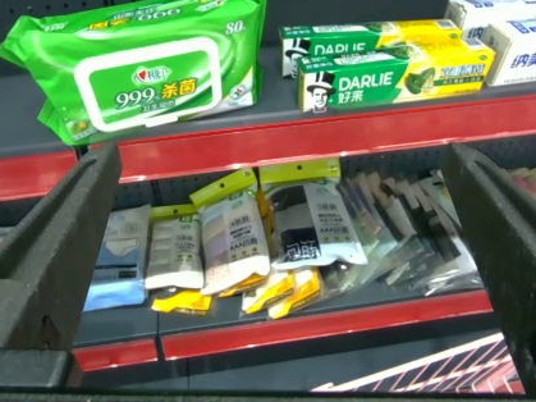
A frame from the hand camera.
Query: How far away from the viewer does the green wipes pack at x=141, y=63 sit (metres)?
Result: 0.340 metres
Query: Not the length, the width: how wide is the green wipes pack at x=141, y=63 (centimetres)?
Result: 10.7 centimetres
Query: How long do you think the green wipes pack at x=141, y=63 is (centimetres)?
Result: 18.8 centimetres
